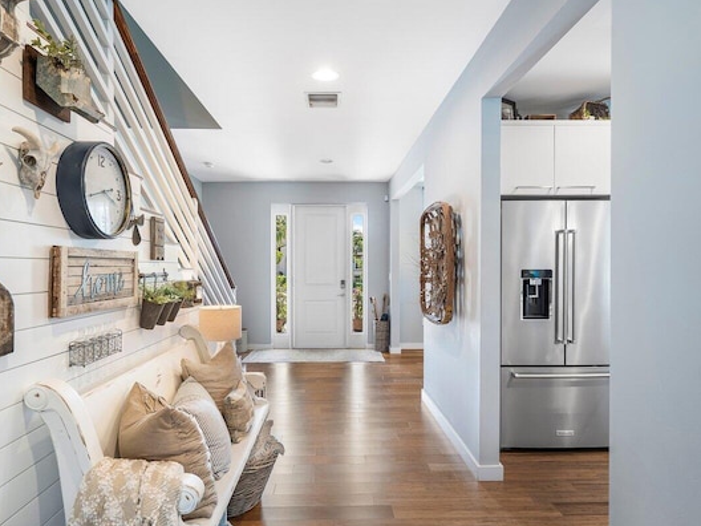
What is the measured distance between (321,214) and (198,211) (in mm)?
3986

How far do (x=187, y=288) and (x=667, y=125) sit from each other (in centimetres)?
242

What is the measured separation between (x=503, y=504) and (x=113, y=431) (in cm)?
210

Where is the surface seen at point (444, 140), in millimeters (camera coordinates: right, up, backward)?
(758, 1004, -3692)

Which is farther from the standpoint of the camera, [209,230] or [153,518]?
[209,230]

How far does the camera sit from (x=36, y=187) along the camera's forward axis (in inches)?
55.8

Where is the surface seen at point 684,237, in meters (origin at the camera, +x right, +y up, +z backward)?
(0.87, 0.07, -1.20)

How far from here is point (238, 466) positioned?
1944 mm

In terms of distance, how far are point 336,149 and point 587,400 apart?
11.3 ft

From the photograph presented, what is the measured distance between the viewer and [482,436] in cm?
281

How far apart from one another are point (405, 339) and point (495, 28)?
16.9 ft

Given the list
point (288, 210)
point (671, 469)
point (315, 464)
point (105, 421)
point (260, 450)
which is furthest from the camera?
point (288, 210)

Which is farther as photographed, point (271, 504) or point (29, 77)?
point (271, 504)

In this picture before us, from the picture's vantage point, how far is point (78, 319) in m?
1.69

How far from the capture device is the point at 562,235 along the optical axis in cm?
317

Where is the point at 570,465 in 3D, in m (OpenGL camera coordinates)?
(1.47, -1.36, -3.03)

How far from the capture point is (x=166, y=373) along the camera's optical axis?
2.26 m

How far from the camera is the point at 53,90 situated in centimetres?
148

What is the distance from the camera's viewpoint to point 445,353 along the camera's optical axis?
367 cm

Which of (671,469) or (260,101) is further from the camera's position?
(260,101)

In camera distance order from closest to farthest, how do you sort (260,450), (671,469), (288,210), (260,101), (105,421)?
(671,469) < (105,421) < (260,450) < (260,101) < (288,210)

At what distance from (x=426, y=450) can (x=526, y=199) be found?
6.32 ft

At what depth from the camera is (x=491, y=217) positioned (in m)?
2.84
